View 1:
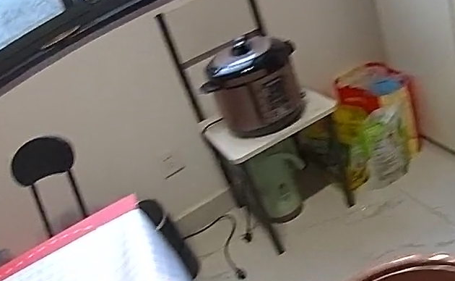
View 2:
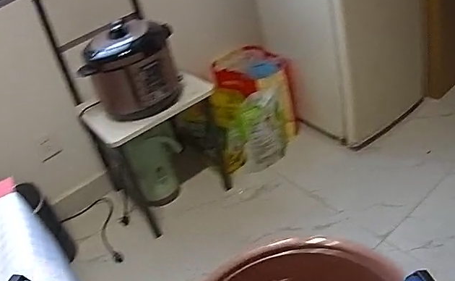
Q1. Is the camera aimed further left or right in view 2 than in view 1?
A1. right

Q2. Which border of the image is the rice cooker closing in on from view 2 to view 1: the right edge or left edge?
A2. right edge

